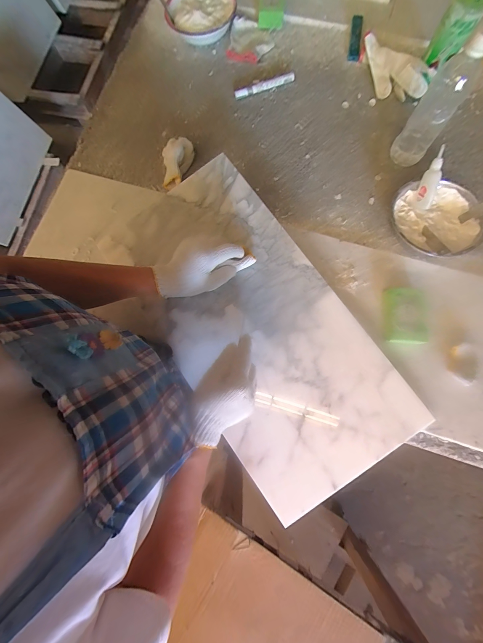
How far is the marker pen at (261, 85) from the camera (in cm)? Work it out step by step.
Edges: (234, 94), (295, 76)
Real size parallel to the image plane ~ 14.6 cm
Size in the image = sqrt((295 - 234)**2 + (94 - 76)**2) = 64 px
Focal length ~ 260 px
Depth = focal length * real size / size in the image = 260 * 14.6 / 64 = 59.3 cm
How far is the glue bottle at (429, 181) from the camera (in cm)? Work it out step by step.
Edges: (443, 144), (420, 211)
Real size parallel to the image plane ~ 12.7 cm
Size in the image = sqrt((443 - 420)**2 + (211 - 144)**2) = 71 px
Depth = focal length * real size / size in the image = 260 * 12.7 / 71 = 46.5 cm
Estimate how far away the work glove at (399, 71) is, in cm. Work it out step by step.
Edges: (364, 36), (435, 74)
Real size parallel to the image plane ~ 17.2 cm
Size in the image = sqrt((435 - 364)**2 + (74 - 36)**2) = 81 px
Depth = focal length * real size / size in the image = 260 * 17.2 / 81 = 55.2 cm
